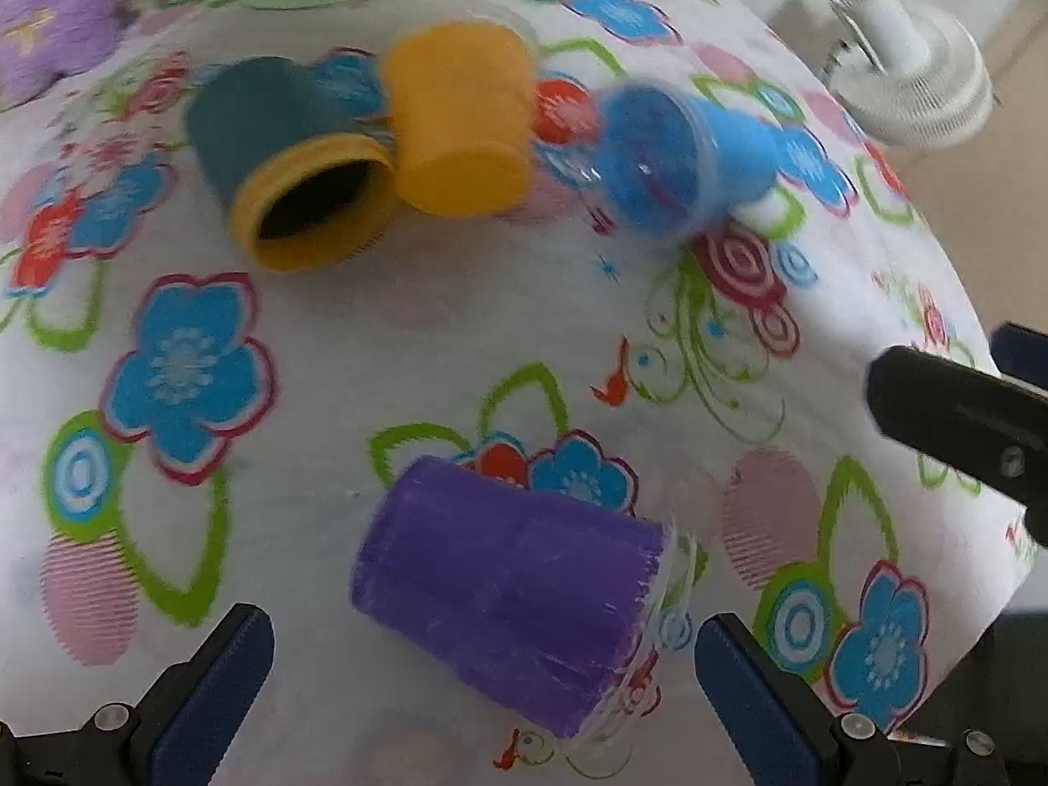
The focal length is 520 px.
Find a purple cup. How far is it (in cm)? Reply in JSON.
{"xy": [510, 599], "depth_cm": 12.0}
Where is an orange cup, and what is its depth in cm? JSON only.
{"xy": [464, 113], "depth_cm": 16.1}
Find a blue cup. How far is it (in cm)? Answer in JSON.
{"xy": [678, 159], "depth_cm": 20.1}
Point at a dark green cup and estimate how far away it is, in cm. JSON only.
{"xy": [284, 163], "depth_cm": 14.7}
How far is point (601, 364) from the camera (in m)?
0.201
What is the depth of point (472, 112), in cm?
16.1
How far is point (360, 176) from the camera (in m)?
0.195
